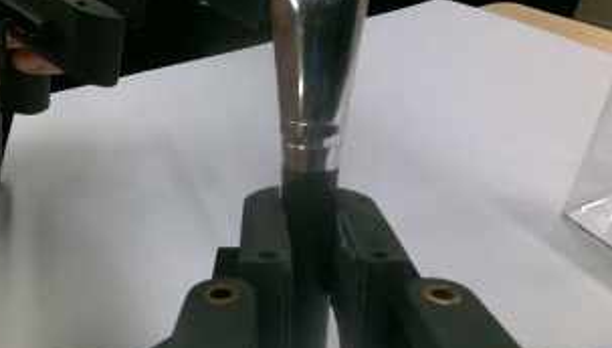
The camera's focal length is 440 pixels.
Q: does the camera sit more than 0.06 m from the brush @ (308,138)
True or false?
A: True.
Q: depth from camera for the spot at (479,215)
Answer in metres. No need to be exact. Use a full sentence.
A: The range from the camera to the spot at (479,215) is 0.25 m.
Q: What's the distance from my viewpoint to the spot at (227,288) in metres? No need to be exact. Use a full sentence.
A: From the viewpoint of this photo, the spot at (227,288) is 0.07 m away.
Q: Which one is deeper in the image, the spot at (136,342) or the spot at (431,310)? Use a full sentence.
A: Of the two, the spot at (431,310) and the spot at (136,342), the farther is the spot at (136,342).
Q: What's the camera's distance to the spot at (196,156) in metres? No need to be exact. Use a full sentence.
A: The distance between the camera and the spot at (196,156) comes out to 0.32 m.
Q: Report the depth difference of the spot at (574,67) with respect to the spot at (37,37). Answer in metres. No need to be exact. Use a full sentence.
A: Subtracting the depth of the spot at (37,37) from that of the spot at (574,67) gives 0.26 m.
